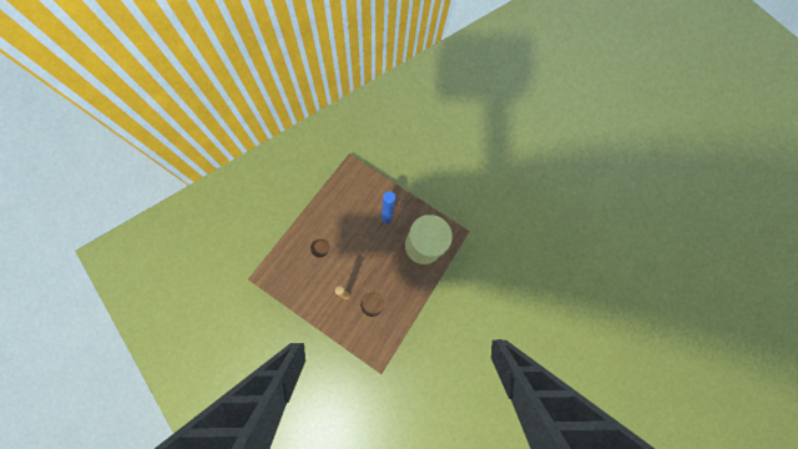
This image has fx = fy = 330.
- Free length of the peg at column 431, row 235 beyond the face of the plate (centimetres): 4.0
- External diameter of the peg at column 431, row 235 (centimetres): 3.5
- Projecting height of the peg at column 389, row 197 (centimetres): 5.6
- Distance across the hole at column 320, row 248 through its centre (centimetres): 1.8
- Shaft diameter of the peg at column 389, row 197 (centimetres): 1.0
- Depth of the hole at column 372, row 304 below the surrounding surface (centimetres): 0.7
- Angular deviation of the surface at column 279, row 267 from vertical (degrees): 90
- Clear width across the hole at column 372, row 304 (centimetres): 2.1
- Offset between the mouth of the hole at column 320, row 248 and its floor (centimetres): 1.0
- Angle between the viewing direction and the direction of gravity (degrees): 17
